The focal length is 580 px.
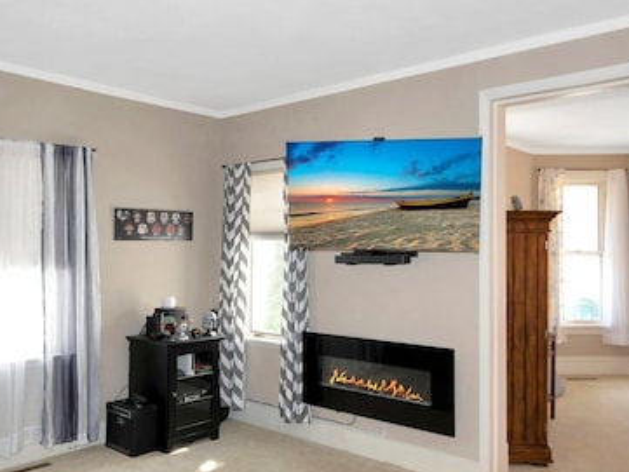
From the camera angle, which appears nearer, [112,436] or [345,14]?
[345,14]

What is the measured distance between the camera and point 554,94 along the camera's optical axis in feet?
12.0

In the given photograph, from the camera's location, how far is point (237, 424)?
16.8 ft

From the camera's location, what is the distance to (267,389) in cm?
506

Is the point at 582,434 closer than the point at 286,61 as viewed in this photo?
No

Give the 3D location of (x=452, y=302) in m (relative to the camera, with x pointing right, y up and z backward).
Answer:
(0.94, -0.46, -3.96)

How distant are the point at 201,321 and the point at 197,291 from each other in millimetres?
282

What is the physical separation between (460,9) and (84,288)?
3.22 metres

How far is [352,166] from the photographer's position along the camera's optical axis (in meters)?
4.25

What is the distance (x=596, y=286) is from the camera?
7.49 meters

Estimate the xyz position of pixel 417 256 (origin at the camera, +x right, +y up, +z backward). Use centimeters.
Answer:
(73, -16, -413)

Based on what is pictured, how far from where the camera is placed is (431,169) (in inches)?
155

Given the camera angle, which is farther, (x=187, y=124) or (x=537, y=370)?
(x=187, y=124)

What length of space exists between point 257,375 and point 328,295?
1.12 meters

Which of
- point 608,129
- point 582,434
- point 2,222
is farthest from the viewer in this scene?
point 608,129

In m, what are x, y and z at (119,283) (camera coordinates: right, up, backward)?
(-1.61, -0.39, -4.70)

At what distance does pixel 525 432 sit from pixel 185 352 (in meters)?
2.62

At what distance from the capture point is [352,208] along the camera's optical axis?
14.0ft

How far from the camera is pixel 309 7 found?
321 cm

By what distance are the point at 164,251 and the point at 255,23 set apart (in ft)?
7.70

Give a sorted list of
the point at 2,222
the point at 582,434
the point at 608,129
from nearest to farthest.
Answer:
1. the point at 2,222
2. the point at 582,434
3. the point at 608,129

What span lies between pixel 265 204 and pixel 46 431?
2530 mm

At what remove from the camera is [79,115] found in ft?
14.7
